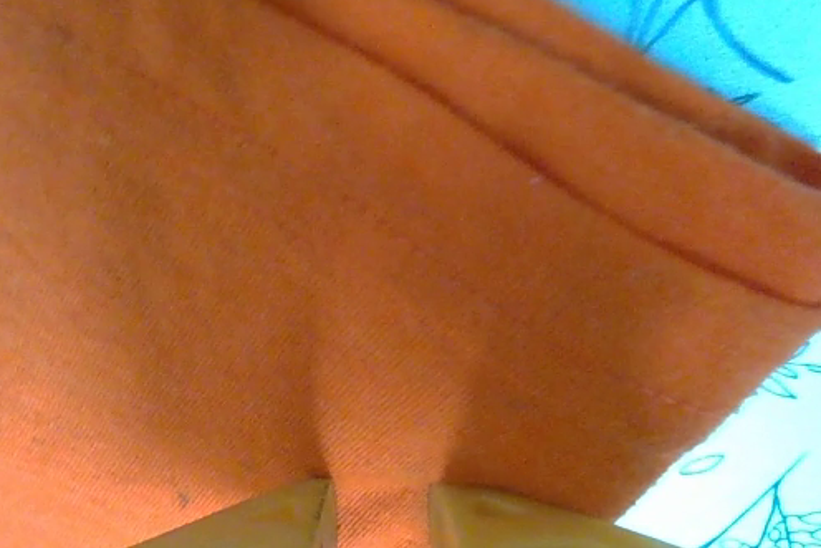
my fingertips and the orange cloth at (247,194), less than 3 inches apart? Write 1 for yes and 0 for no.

1

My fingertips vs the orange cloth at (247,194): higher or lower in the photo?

lower

